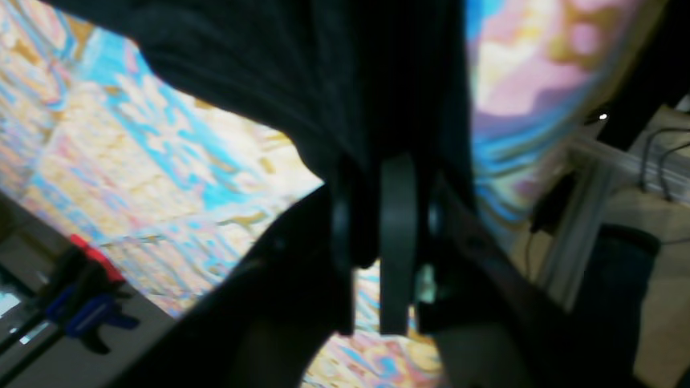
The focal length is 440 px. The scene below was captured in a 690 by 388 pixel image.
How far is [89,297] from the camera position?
1.898ft

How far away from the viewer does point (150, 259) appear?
0.41 m

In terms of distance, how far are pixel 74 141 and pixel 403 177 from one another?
292 mm

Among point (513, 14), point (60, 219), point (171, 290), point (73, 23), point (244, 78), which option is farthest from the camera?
point (60, 219)

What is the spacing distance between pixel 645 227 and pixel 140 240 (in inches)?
36.89

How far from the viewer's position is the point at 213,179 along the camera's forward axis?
214 mm

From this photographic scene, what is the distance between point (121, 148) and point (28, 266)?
2583 millimetres

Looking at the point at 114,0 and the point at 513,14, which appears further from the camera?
the point at 114,0

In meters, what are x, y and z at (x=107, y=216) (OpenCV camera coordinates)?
(-0.204, 0.020, 0.400)

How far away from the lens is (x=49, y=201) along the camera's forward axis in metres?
0.53

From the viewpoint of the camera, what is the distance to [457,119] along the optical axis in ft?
0.31

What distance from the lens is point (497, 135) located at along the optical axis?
0.319 ft

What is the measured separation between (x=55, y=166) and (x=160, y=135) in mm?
231

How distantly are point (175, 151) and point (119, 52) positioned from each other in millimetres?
50

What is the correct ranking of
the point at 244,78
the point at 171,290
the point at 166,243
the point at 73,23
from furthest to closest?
the point at 171,290 → the point at 166,243 → the point at 73,23 → the point at 244,78

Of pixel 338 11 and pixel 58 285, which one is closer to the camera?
pixel 338 11

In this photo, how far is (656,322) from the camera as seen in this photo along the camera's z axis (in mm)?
987

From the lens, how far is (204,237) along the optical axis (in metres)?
0.28

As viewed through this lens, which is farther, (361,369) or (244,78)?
(361,369)

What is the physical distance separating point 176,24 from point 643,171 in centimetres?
88.1

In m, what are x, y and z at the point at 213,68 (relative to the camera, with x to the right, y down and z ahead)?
(-0.039, -0.038, 0.138)

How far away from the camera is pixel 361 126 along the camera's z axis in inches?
3.66

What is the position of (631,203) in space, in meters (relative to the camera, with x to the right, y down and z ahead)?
(0.597, 0.019, 0.853)
